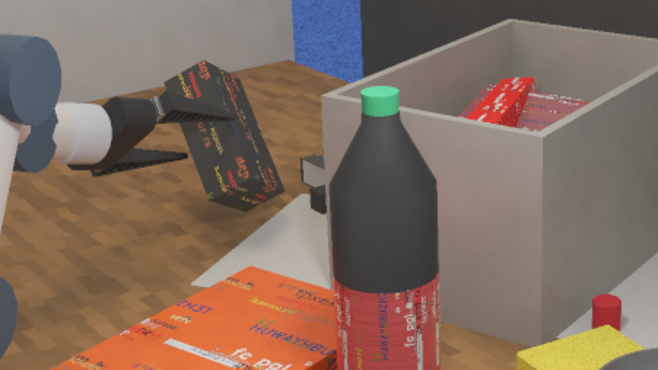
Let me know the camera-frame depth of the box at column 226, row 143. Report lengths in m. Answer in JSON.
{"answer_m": 1.52}
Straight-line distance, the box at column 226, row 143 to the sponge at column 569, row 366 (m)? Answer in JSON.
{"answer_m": 0.53}
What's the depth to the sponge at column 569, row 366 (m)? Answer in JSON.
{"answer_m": 1.16}
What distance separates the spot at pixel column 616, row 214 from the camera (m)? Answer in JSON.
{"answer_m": 1.34}
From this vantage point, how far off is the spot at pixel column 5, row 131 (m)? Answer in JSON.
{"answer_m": 1.14}
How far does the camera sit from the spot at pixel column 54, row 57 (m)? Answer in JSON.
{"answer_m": 1.17}
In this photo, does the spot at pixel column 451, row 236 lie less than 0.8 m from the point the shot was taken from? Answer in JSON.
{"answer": false}
